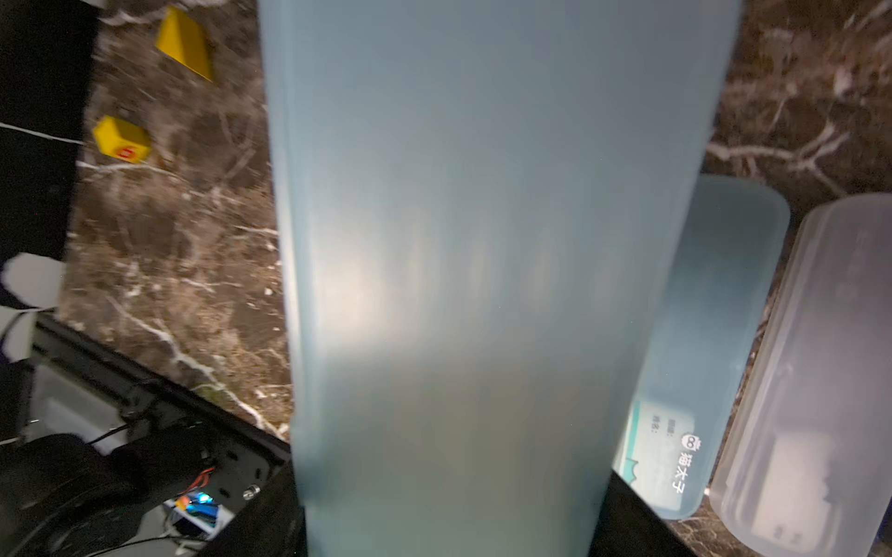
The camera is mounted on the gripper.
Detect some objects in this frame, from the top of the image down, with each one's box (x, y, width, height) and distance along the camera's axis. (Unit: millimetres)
yellow dice: [156, 6, 56, 75], 310 mm
yellow dice: [93, 116, 57, 47], 337 mm
clear plastic case: [614, 175, 175, 344], 208 mm

